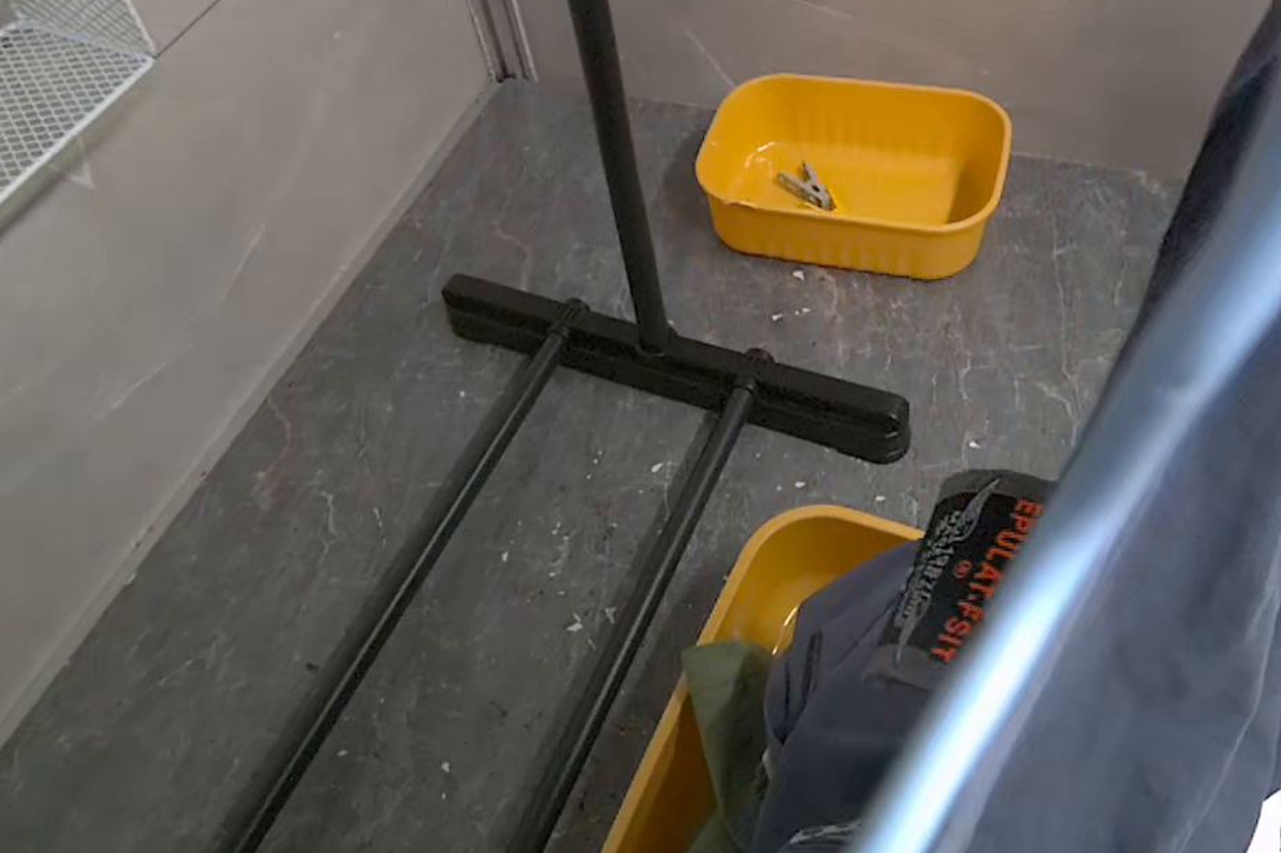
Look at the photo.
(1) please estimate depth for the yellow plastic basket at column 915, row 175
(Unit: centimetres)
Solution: 82.7 cm
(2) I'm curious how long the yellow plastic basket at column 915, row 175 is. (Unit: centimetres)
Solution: 25.7 cm
